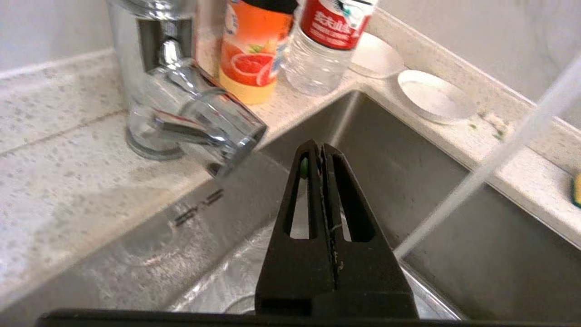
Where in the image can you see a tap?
[181, 105]

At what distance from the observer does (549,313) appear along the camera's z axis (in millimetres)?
390

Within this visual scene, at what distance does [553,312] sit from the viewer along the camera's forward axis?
0.39 meters

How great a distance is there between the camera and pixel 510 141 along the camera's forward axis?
392mm
